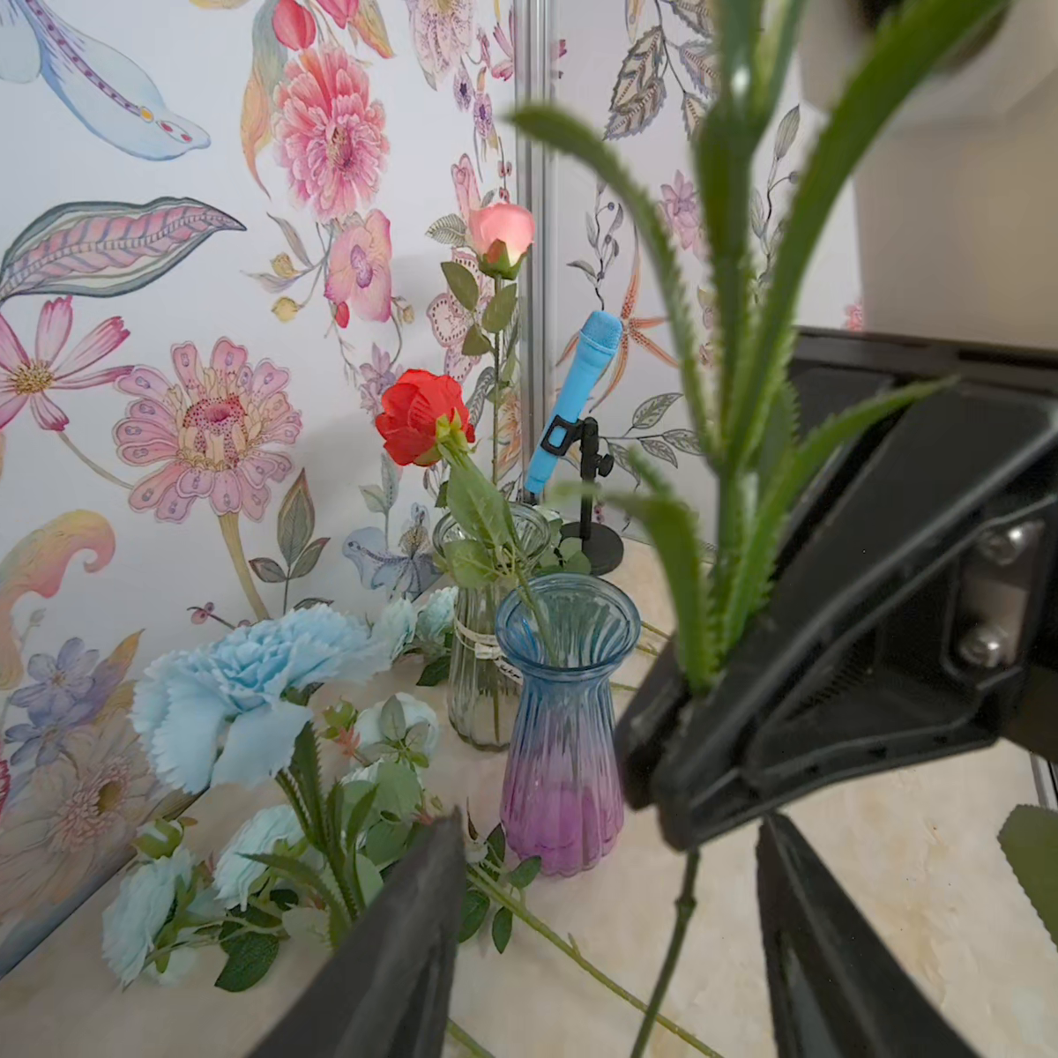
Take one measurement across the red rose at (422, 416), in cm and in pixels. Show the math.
Actual size: about 6.8 cm
Endpoints: (378, 431), (464, 404)
Size in the image = sqrt((464 - 378)^2 + (431 - 404)^2) = 90 px
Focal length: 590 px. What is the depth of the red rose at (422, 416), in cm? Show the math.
Depth = focal length * actual size / size in the image = 590 * 6.8 / 90 = 44.6 cm
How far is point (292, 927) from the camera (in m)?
0.398
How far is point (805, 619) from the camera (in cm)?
8.3
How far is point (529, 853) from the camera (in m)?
0.475
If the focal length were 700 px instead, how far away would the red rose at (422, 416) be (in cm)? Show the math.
Depth = focal length * actual size / size in the image = 700 * 6.8 / 90 = 52.9 cm
